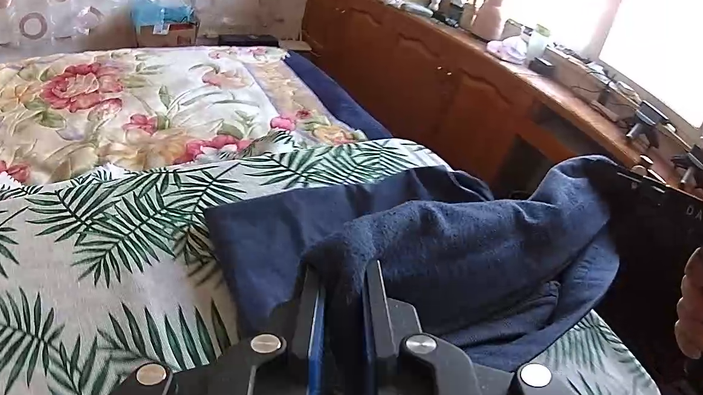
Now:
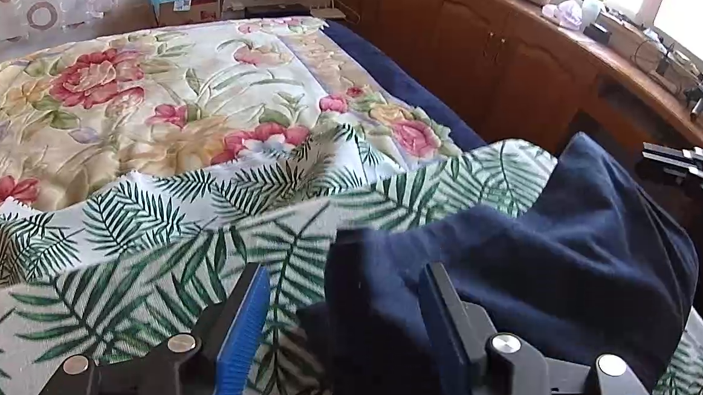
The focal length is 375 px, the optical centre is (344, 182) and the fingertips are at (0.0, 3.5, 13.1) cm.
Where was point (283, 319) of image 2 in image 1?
[195, 220]
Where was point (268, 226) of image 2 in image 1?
[197, 172]
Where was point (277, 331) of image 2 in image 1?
[190, 225]
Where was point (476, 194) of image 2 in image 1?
[349, 168]
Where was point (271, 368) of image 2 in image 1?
[183, 243]
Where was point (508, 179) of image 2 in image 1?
[381, 162]
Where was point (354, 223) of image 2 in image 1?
[252, 176]
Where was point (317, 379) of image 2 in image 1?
[209, 253]
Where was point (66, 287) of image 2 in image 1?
[65, 195]
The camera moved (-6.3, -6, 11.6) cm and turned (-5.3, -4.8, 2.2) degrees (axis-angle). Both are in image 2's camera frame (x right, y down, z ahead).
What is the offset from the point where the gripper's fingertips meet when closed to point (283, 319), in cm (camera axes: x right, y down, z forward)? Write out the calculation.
Same point in image 1: (195, 220)
Lens distortion: small
With the camera's turn undone = (195, 220) rotated by (5.3, 4.8, -2.2) degrees = (232, 189)
Disparity in y = 189 - 319 = -130 px
Pixels from centre = 189 - 182 = 7 px
Depth = (focal length * move down - pixels from centre * move ahead) / disparity = (375 * (-6) - 7 * 11.6) / (-130) = (-2250 - 81.2) / (-130) = -2331.2 / (-130) = 17.9 cm
Right of the camera: about -3.1 cm
Down from the camera: about 6.9 cm
Offset = (right, down, depth) - fingertips = (-3.1, 6.9, 17.9) - (0.0, 3.5, 13.1) = (-3.1, 3.4, 4.8) cm
Between the fingers? no
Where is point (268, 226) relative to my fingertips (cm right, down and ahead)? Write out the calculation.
Same point in image 1: (197, 172)
Lens distortion: small
With the camera's turn undone = (197, 172) rotated by (5.3, 4.8, -2.2) degrees = (231, 143)
Disparity in y = 143 - 226 = -83 px
Pixels from centre = 143 - 182 = -39 px
Depth = (focal length * move down - pixels from centre * move ahead) / disparity = (375 * (-6) - (-39) * 11.6) / (-83) = (-2250 - (-452.4)) / (-83) = -1797.6 / (-83) = 21.7 cm
Right of the camera = (x - centre x) * depth / focal length = (268 - 344) * 21.7 / 375 = -4.4 cm
Down from the camera = (y - centre y) * depth / focal length = (226 - 182) * 21.7 / 375 = 2.5 cm
Offset = (right, down, depth) - fingertips = (-4.4, 2.5, 21.7) - (0.0, 3.5, 13.1) = (-4.4, -1.0, 8.6) cm
Between the fingers? no
